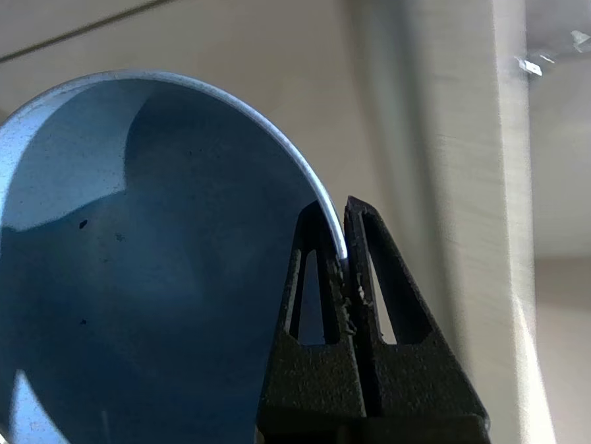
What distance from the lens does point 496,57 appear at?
191 millimetres

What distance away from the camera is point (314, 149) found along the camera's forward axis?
251 mm

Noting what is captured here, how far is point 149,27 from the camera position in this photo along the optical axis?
0.235 m

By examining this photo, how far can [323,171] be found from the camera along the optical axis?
25.7cm

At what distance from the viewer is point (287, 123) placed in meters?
0.246

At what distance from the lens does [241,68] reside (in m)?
0.235

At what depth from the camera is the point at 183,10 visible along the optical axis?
0.738 feet

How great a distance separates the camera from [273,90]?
0.237 metres
